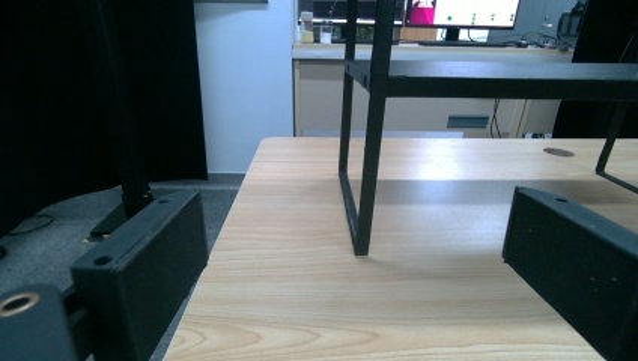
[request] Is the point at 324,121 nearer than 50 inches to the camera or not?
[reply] no
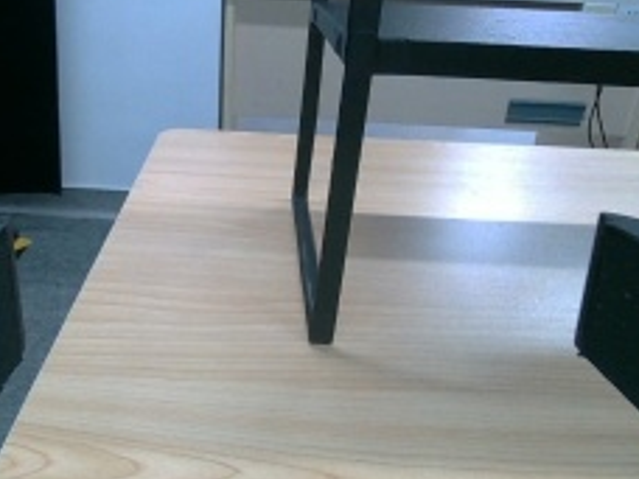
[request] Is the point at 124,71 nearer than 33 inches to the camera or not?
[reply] no
